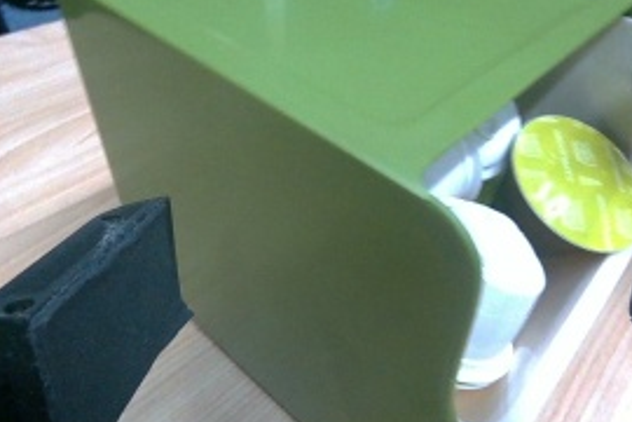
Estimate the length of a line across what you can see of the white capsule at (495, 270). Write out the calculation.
Real size ≈ 4.6 cm
Edges: (490, 210), (504, 373)
Size in the image = √((504 − 490)² + (373 − 210)²) = 164 px
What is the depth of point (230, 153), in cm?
11.5
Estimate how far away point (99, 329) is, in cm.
7.4
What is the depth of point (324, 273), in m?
0.11
